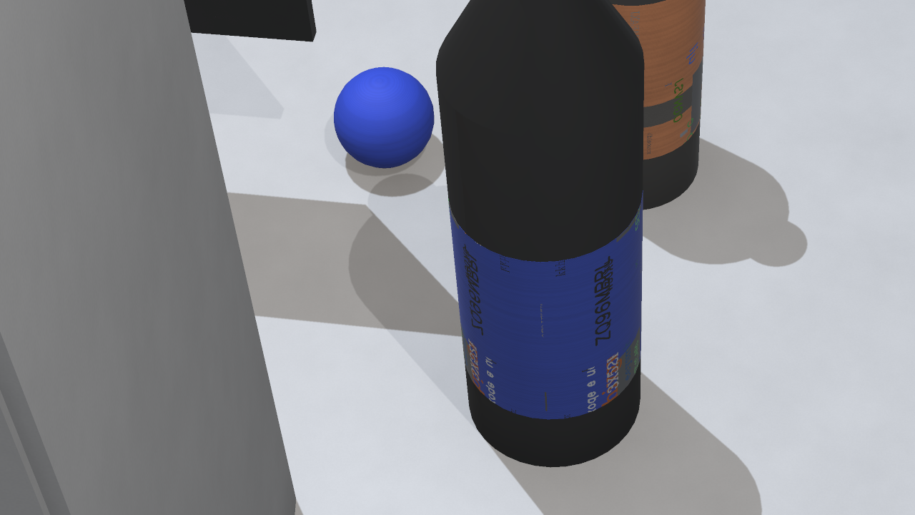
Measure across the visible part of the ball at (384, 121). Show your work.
Real size ≈ 5.6 cm
Edges: (384, 67), (384, 167)
Size in the image = 167 - 67 = 100 px
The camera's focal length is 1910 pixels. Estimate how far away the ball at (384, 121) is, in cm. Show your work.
Distance from the camera = focal length · real size / size in the image = 1910 · 5.6 / 100 = 107.0 cm
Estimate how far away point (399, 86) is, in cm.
106.0
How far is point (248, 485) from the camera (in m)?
0.811
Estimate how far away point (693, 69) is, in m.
1.004
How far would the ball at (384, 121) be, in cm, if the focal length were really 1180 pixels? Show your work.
Distance from the camera = focal length · real size / size in the image = 1180 · 5.6 / 100 = 66.1 cm
